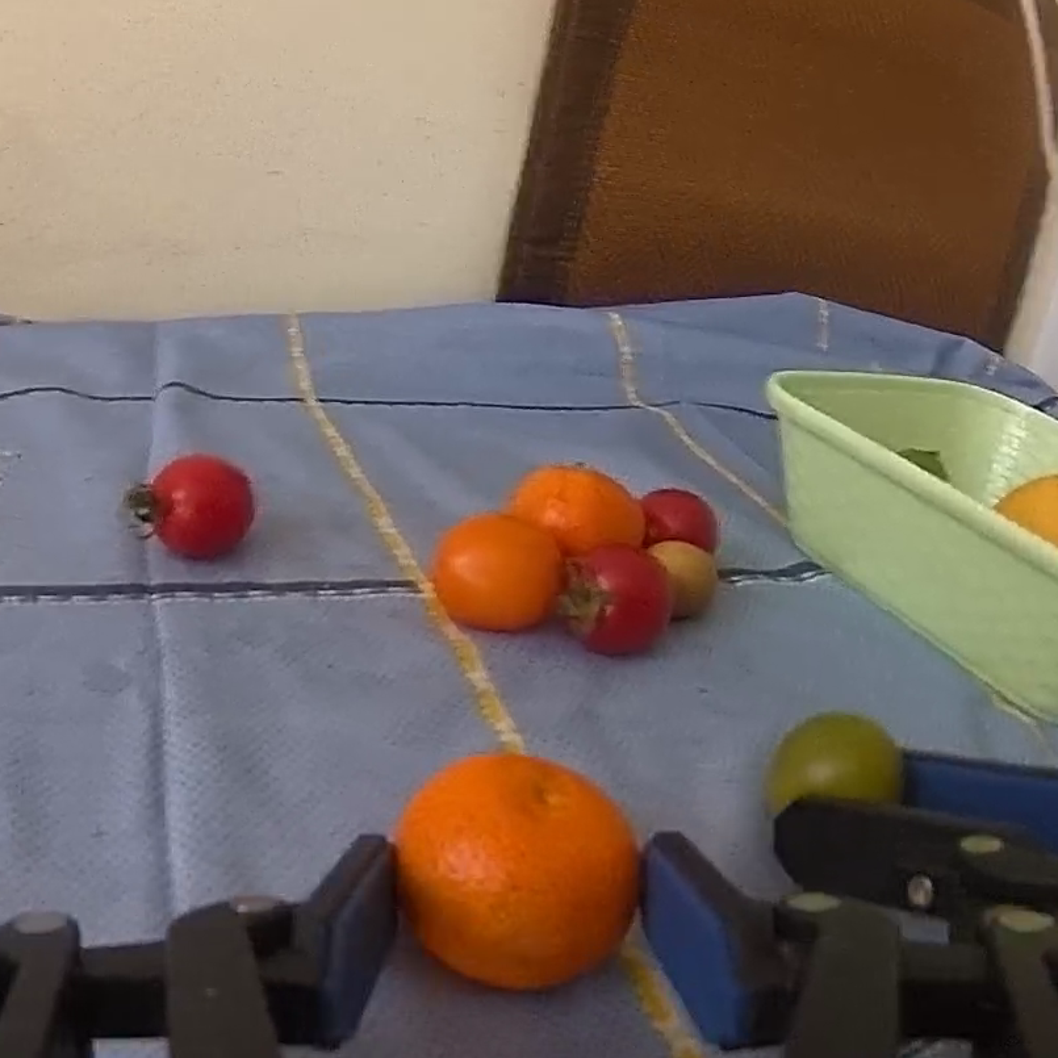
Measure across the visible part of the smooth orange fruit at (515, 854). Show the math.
Physical size ≈ 3.6 cm
Edges: (515, 753), (515, 989)
Size in the image = 989 - 753 = 236 px
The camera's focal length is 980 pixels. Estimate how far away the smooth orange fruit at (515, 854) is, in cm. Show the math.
Depth = focal length · physical size / size in the image = 980 · 3.6 / 236 = 14.9 cm
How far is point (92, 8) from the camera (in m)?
0.349
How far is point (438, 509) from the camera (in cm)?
30.8
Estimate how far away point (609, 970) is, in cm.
16.4
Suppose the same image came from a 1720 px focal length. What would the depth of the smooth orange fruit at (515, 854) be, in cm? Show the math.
Depth = focal length · physical size / size in the image = 1720 · 3.6 / 236 = 26.2 cm
